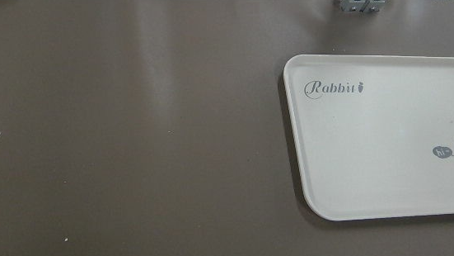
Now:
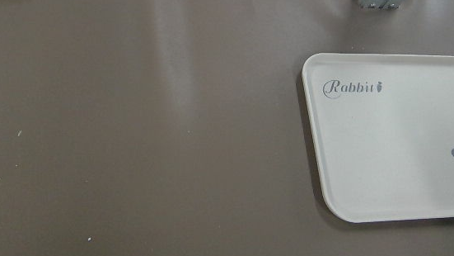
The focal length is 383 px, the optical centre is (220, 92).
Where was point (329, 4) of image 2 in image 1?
[311, 7]
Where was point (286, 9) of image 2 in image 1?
[268, 12]
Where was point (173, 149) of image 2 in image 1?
[153, 149]
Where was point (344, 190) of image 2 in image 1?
[325, 189]
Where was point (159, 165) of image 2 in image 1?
[139, 165]
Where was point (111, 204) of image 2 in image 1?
[90, 204]
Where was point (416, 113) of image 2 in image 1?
[397, 113]
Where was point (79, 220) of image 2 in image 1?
[57, 219]
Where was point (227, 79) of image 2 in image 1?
[208, 80]
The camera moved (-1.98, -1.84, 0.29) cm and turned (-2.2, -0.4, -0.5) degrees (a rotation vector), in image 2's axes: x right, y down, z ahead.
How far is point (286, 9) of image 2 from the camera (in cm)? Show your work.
In image 1: (268, 12)
Lens distortion: small
With the camera's turn undone = (268, 12) rotated by (2.2, 0.4, 0.5) degrees = (272, -3)
Shift in x = 272 - 286 = -14 px
Pixels from centre = 272 - 220 = 52 px
Depth = (focal length · move right - pixels from centre · move ahead) / shift = (383 · (-1.98) - 52 · 0.29) / (-14) = (-758.34 - 15.08) / (-14) = -773.42 / (-14) = 55.2 cm
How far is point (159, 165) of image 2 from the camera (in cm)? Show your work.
In image 1: (139, 165)
Lens distortion: small
With the camera's turn undone = (139, 165) rotated by (2.2, 0.4, 0.5) degrees = (142, 149)
Shift in x = 142 - 159 = -17 px
Pixels from centre = 142 - 220 = -78 px
Depth = (focal length · move right - pixels from centre · move ahead) / shift = (383 · (-1.98) - (-78) · 0.29) / (-17) = (-758.34 - (-22.62)) / (-17) = -735.72 / (-17) = 43.3 cm
